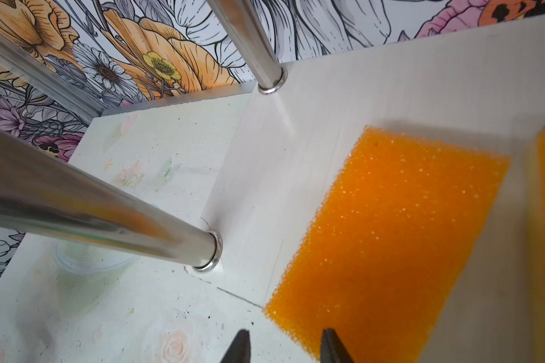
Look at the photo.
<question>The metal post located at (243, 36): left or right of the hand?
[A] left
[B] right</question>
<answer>[A] left</answer>
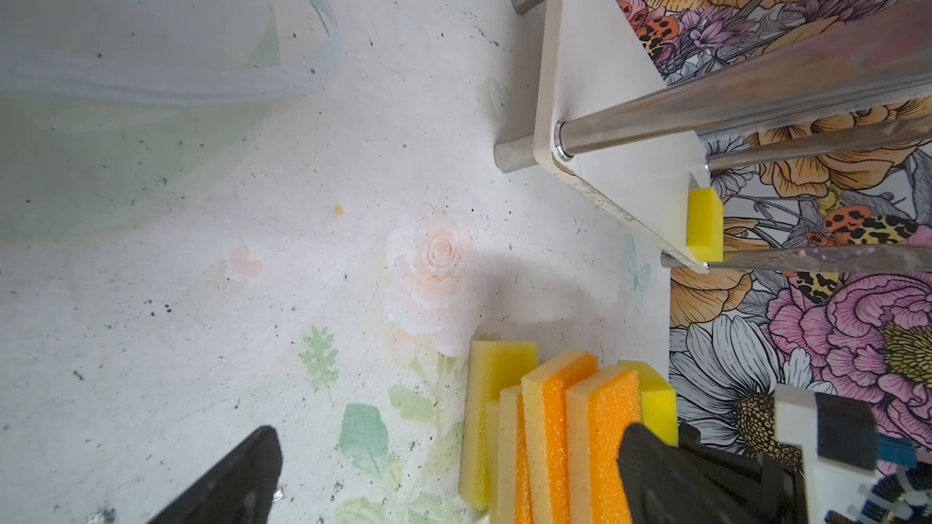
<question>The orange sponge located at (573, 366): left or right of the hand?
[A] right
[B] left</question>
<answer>[A] right</answer>
